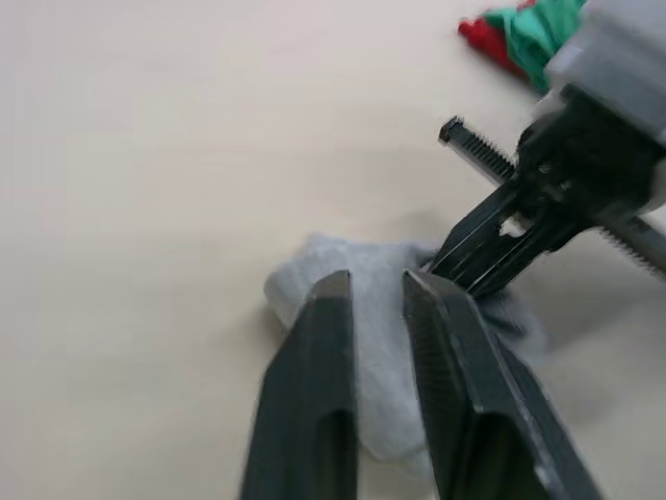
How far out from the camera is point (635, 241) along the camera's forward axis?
153mm

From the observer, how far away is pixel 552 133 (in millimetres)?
156

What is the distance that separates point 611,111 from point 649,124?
12mm

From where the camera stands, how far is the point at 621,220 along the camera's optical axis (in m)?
0.154

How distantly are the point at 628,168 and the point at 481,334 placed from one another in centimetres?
12.1

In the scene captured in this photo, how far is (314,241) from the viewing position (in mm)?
160

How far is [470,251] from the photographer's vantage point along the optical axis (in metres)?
0.165

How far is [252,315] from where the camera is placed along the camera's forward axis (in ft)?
0.511

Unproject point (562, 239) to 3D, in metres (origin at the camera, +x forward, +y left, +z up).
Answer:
(0.165, -0.093, 0.004)

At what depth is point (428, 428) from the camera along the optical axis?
0.243 ft

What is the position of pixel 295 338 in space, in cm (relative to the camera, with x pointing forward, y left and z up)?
(6.9, 0.6, -1.5)

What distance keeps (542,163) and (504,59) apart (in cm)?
26.0

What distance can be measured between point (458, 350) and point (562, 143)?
12.6 cm

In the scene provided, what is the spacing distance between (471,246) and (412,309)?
3.53 inches

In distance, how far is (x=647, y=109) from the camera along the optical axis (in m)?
0.133

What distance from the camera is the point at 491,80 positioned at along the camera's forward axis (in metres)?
0.341

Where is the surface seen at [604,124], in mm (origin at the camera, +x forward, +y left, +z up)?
(144, -96, 44)

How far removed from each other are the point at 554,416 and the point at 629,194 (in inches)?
5.06
